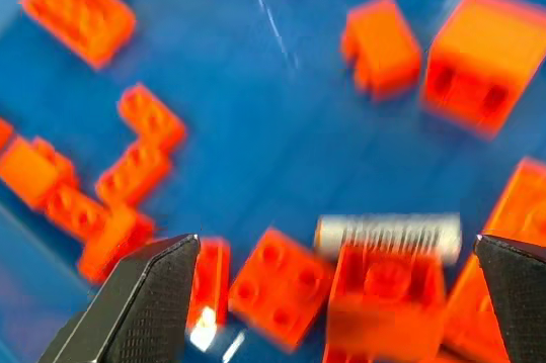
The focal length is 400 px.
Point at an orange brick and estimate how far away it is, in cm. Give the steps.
Position in the image: (489, 50)
Opposite edges: (442, 27), (529, 82)
Size in the image = sqrt((529 - 442)^2 + (82 - 27)^2) = 103 px
True size: about 3.6 cm
Depth = focal length * true size / size in the image = 400 * 3.6 / 103 = 14.0 cm
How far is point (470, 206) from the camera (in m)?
0.152
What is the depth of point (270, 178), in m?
0.176
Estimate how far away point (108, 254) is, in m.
0.163
